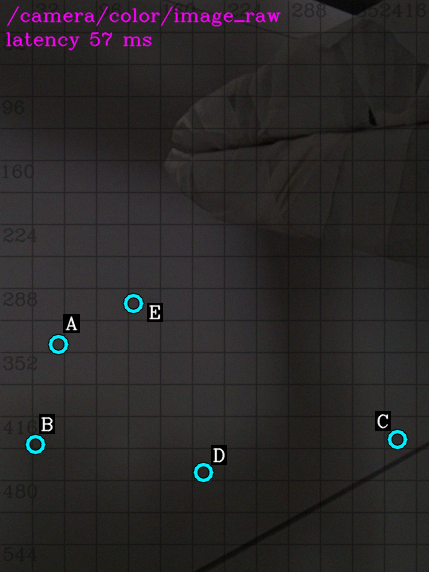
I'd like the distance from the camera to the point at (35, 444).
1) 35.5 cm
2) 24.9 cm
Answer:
1
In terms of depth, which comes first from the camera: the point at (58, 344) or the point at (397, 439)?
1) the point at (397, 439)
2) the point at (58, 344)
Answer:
2
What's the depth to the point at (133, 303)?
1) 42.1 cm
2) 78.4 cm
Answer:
1
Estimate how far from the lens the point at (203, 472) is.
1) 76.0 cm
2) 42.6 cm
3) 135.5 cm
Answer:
2
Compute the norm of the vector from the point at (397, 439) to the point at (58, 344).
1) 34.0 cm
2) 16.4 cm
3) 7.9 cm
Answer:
1
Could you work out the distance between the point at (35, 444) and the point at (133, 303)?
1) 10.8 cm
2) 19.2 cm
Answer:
1
